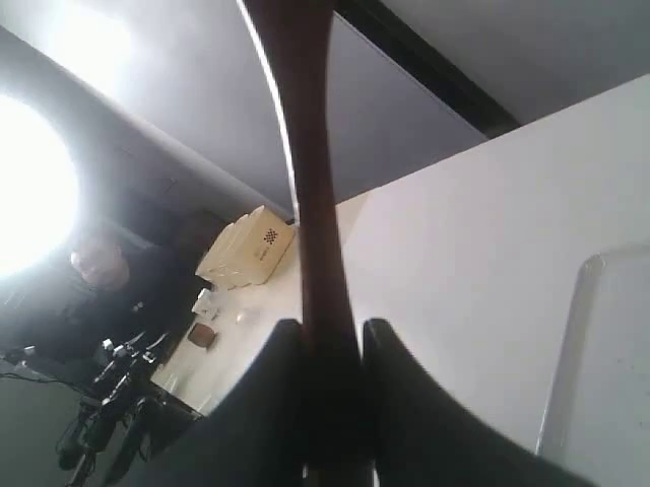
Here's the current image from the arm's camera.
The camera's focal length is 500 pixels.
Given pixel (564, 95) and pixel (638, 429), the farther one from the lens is pixel (564, 95).
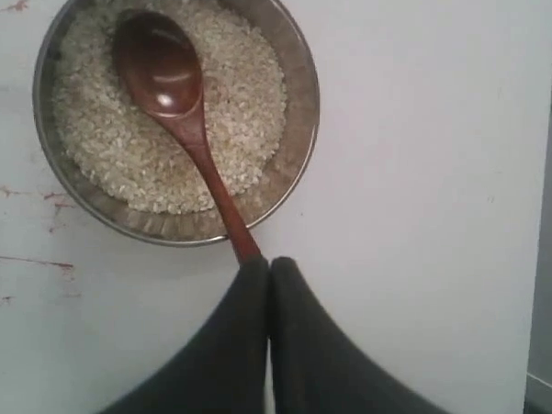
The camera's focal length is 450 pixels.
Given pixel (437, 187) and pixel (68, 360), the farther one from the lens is pixel (437, 187).
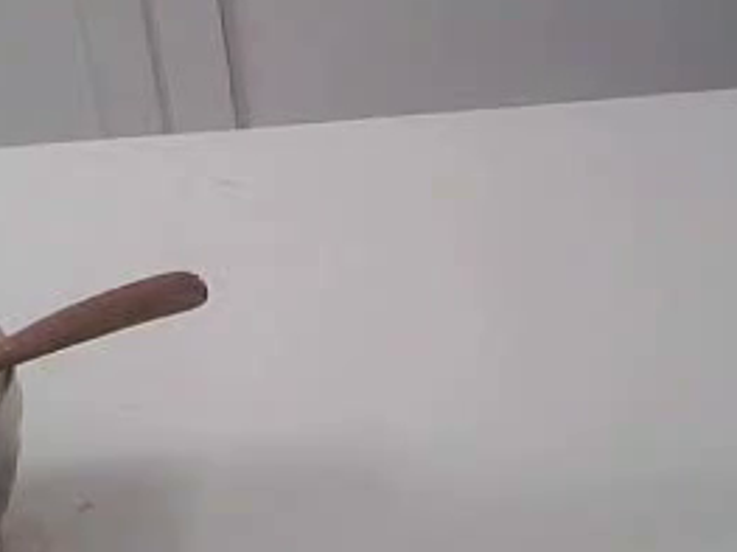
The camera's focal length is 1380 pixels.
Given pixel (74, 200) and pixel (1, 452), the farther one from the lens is pixel (74, 200).
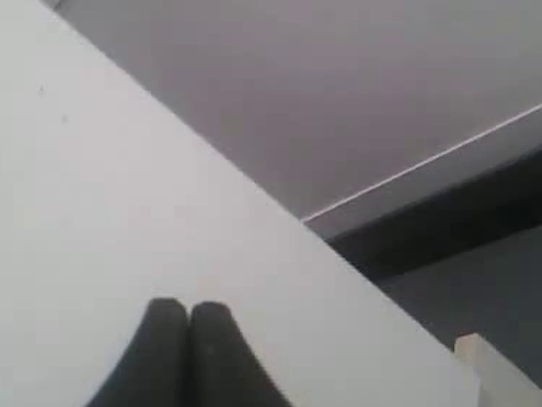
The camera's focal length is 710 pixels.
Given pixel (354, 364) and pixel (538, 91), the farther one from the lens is pixel (538, 91).
